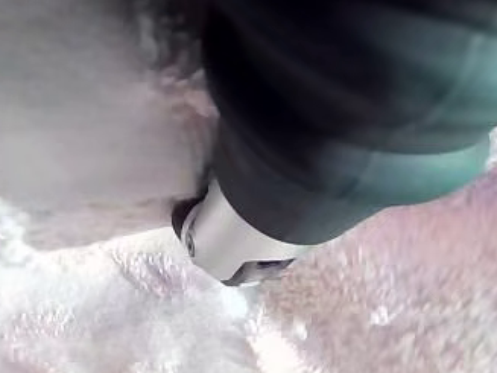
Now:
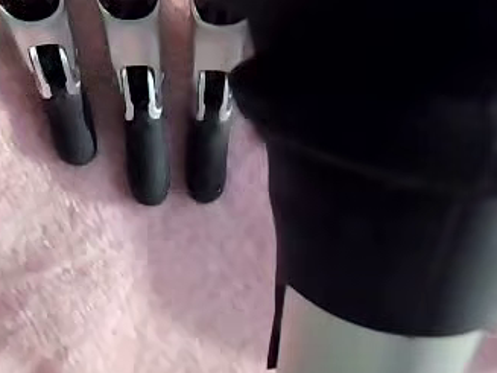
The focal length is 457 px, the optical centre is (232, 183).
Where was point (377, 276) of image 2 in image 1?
on the gripper
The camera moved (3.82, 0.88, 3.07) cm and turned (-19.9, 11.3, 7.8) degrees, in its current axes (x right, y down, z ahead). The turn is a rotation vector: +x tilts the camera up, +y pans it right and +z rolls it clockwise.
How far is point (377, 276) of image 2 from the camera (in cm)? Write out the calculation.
Match in image 1: it moves with the camera, so can't triangulate
Depth by eye: about 6.4 cm
